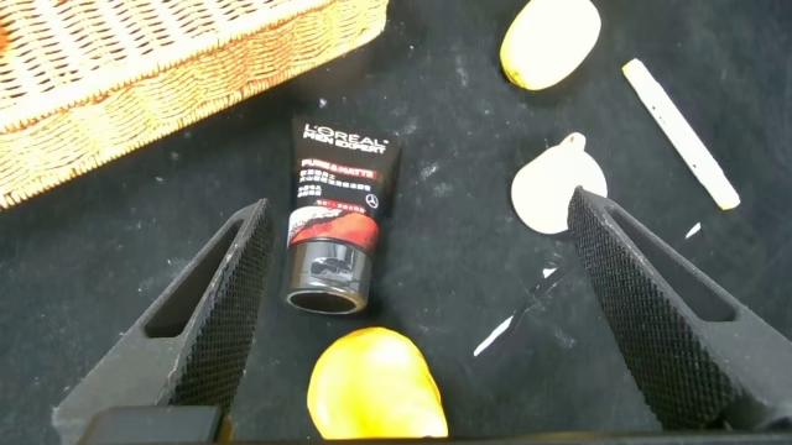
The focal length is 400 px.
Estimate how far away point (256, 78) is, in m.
0.259
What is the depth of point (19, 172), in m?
0.204
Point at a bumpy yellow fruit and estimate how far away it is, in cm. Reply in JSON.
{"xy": [373, 389], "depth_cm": 18.4}
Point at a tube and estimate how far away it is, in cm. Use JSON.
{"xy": [344, 166], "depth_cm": 25.0}
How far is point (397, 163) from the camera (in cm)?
28.1
